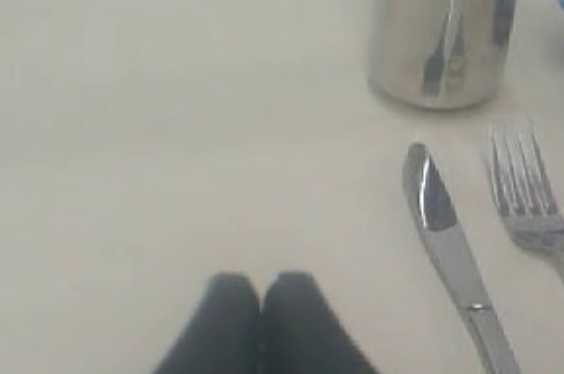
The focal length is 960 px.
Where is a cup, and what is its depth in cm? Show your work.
Position in the image: (438, 20)
Endpoints: (376, 1), (512, 16)
Apparent size = √((512 − 376)² + (16 − 1)²) = 137 px
True size ≈ 6.2 cm
Distance from the camera = focal length × true size / apparent size = 960 × 6.2 / 137 = 43.4 cm
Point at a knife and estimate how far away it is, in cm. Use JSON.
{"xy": [430, 201], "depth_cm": 40.6}
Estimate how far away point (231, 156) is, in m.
0.43
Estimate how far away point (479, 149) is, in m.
0.44
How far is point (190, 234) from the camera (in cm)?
38.8
